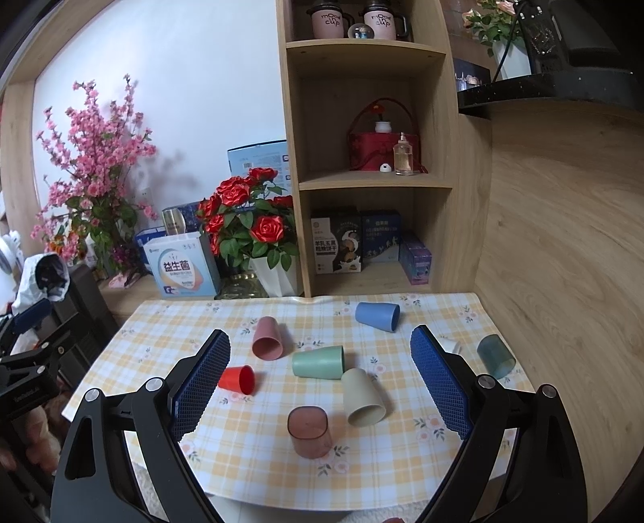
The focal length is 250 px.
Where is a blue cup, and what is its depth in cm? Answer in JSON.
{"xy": [383, 316], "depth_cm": 59.2}
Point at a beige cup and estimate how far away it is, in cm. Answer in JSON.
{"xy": [361, 402], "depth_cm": 37.4}
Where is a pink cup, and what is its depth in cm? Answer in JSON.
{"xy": [265, 344], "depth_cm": 58.9}
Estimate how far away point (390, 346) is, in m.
0.570
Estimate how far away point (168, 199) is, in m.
1.003
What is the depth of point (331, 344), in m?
0.599
